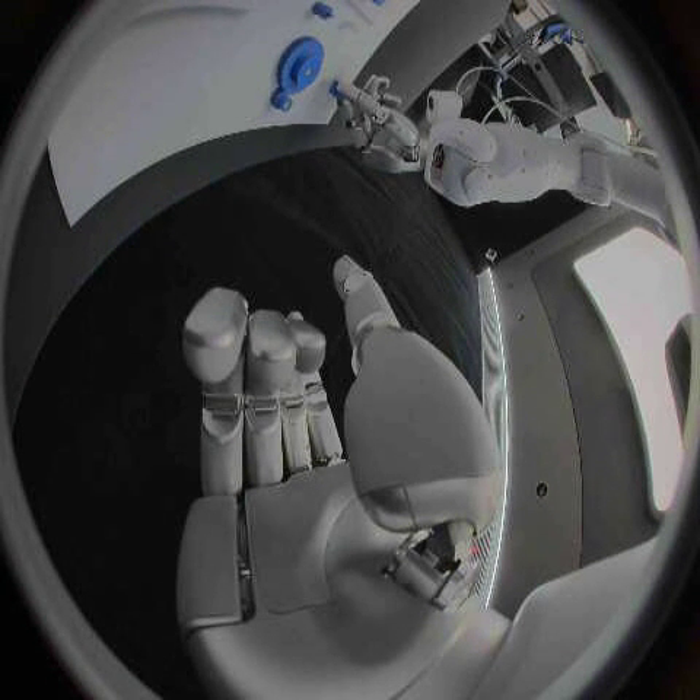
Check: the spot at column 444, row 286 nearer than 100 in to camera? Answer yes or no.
Yes.
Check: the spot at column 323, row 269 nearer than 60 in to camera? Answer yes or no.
Yes.
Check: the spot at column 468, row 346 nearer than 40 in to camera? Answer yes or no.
No.
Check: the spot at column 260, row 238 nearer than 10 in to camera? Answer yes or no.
No.
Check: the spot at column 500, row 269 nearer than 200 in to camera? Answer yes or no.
Yes.
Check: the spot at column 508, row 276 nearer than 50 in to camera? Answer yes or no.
No.
